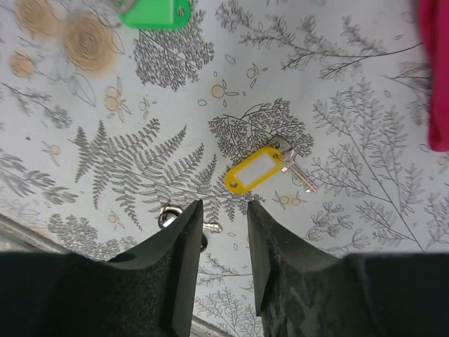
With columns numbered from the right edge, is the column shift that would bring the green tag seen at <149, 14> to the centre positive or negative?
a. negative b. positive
a. negative
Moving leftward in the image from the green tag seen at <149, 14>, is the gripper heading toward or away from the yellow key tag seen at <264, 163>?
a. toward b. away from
b. away from
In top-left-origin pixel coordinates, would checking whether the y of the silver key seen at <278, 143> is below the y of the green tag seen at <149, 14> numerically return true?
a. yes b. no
b. no
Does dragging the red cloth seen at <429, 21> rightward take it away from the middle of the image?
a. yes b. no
a. yes
